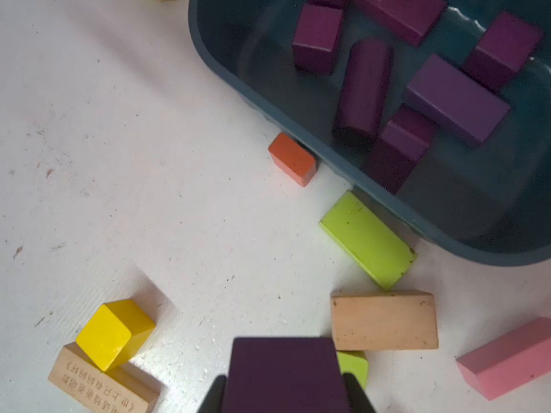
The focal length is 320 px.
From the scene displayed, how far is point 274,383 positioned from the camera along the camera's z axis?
8.2 cm

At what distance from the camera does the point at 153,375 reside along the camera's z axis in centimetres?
22.9

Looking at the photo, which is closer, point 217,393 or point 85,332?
point 217,393

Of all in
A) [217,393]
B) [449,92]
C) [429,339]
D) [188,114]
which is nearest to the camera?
[217,393]

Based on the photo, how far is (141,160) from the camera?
256 millimetres

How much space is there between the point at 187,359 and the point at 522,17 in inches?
12.03

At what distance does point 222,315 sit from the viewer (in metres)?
0.228

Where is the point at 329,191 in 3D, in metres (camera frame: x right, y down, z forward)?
(0.039, -0.009, 0.229)

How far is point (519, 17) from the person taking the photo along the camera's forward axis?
20.4 centimetres

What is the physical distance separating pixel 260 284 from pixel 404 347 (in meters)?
0.099

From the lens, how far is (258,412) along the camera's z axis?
7.6 centimetres

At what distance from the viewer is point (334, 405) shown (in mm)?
77

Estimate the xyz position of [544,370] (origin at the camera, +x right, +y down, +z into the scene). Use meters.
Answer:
(0.146, 0.082, 0.170)

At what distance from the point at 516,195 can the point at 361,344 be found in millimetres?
135

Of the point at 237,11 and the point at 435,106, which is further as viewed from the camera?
the point at 237,11

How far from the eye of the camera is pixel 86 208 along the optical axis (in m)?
0.257

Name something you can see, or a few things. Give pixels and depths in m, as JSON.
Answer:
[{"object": "purple brick", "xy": [286, 401], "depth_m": 0.078}]

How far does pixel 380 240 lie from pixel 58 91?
28.1cm
